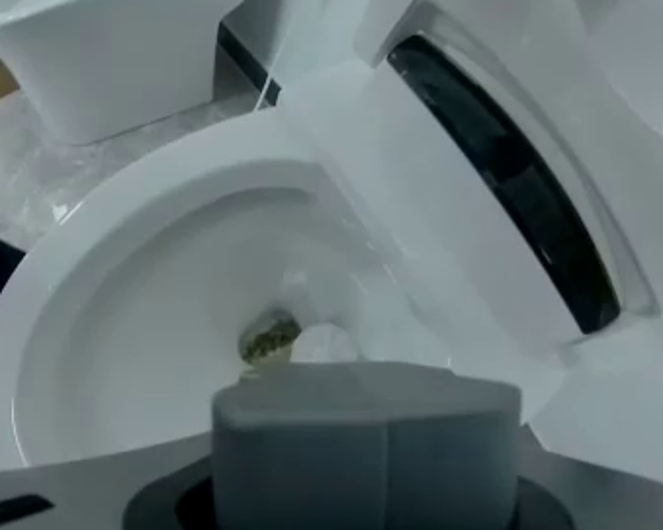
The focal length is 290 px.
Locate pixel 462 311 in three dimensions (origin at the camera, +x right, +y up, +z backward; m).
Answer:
(0.111, -0.040, -0.236)

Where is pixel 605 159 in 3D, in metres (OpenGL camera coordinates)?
(0.169, 0.069, -0.137)

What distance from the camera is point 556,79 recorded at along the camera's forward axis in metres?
0.139

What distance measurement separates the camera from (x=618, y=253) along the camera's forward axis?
0.161 metres

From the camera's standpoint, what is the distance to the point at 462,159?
20.4 centimetres

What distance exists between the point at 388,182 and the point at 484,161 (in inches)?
3.18

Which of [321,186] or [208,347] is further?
[208,347]

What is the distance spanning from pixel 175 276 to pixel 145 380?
12.6 cm

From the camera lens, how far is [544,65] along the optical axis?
0.141 m

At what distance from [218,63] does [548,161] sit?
98.7cm

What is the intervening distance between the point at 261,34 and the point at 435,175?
75.5 centimetres

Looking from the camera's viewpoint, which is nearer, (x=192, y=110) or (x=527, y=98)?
(x=527, y=98)

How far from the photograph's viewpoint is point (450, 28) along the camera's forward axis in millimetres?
185

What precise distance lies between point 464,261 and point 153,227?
10.37 inches

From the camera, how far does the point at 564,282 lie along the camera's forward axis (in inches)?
7.33

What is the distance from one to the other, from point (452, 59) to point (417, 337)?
0.264m

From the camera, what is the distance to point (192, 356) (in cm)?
35.9

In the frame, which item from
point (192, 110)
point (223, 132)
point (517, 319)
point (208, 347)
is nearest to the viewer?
point (517, 319)

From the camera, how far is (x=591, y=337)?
185 mm

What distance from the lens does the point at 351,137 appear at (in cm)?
25.6

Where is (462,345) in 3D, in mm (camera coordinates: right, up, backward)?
(115, -71, -240)

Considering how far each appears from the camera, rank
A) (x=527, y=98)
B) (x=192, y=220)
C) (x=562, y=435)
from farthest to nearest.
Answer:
(x=562, y=435) > (x=192, y=220) > (x=527, y=98)

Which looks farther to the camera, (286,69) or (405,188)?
(286,69)
